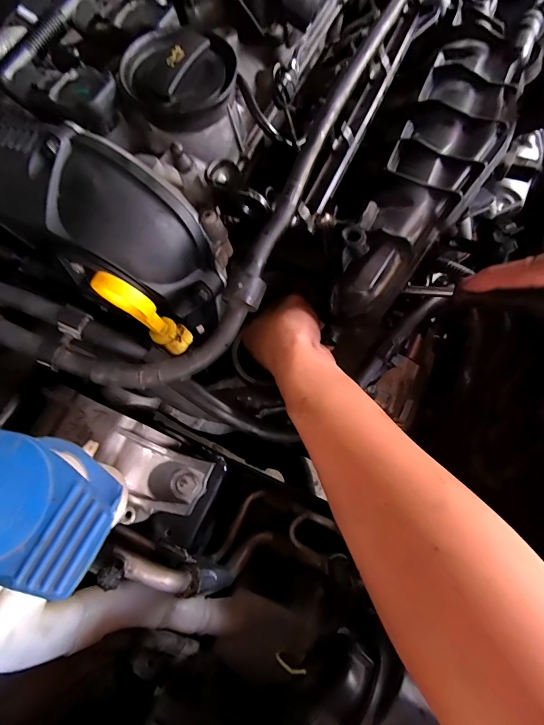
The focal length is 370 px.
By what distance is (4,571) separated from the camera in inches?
6.26

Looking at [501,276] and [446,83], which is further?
[446,83]

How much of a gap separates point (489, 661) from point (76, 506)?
0.564ft

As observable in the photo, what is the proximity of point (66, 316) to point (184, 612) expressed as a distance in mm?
278

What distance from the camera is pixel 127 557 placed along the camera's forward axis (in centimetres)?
29.8

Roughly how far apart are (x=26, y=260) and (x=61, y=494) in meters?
0.20

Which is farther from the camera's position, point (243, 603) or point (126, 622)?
point (243, 603)

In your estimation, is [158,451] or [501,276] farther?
[158,451]

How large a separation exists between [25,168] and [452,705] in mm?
372

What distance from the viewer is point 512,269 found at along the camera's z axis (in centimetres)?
24.4

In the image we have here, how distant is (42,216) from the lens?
9.67 inches

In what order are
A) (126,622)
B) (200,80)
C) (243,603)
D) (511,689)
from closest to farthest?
(511,689) < (200,80) < (126,622) < (243,603)

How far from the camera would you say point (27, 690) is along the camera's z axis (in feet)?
0.91

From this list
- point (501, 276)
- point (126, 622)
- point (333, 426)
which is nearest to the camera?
point (333, 426)

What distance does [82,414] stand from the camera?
28.0 cm

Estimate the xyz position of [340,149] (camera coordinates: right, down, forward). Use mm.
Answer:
(58, -179, 313)

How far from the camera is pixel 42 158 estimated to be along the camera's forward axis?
25.8 cm

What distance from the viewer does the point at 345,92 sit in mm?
287

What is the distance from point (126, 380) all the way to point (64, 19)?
1.004 feet

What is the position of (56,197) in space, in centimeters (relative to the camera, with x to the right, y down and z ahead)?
(-14.6, -11.1, 25.2)

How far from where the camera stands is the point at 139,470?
0.923 ft

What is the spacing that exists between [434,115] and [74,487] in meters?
0.36

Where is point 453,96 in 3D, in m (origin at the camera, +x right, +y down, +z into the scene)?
(0.152, -0.223, 0.313)
